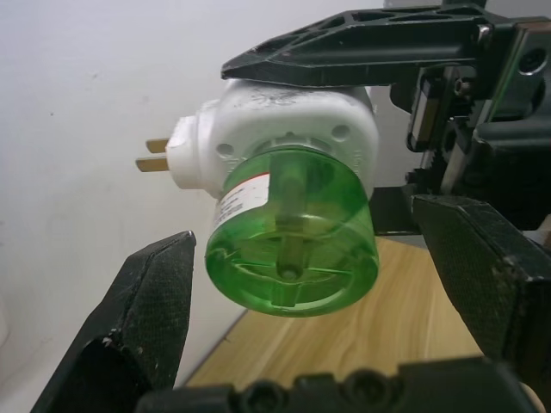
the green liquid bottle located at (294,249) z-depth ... 3.4 inches
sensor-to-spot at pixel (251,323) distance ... 16.7 inches
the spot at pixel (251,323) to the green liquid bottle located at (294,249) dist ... 14.4 inches
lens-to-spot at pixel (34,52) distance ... 7.1 inches
